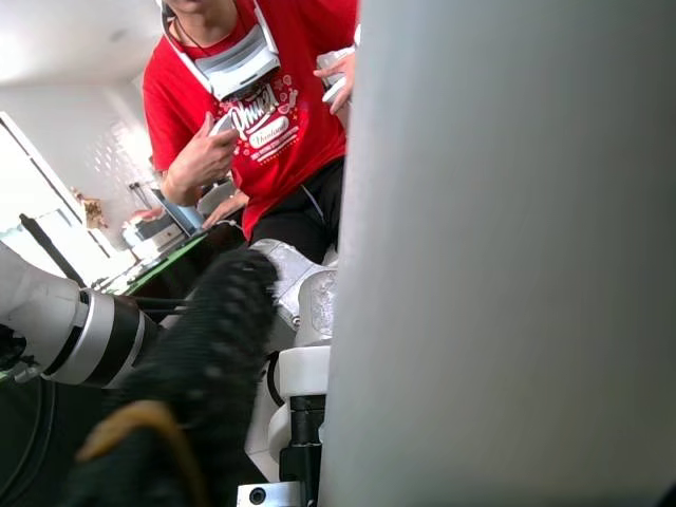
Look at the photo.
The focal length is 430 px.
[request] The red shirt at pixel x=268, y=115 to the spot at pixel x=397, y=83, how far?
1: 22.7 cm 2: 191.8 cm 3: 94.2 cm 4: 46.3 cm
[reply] 3
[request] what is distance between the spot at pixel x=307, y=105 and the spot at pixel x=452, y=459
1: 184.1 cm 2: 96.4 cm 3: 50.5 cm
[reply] 2
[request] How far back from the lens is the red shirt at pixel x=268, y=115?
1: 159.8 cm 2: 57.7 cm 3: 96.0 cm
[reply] 3
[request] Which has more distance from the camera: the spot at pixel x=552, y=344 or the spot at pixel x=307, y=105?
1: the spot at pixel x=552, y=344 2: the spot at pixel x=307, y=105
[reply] 2
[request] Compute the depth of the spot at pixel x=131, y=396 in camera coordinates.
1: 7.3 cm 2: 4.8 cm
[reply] 1
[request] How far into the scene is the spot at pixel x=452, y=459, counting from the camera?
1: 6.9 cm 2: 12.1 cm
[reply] 1
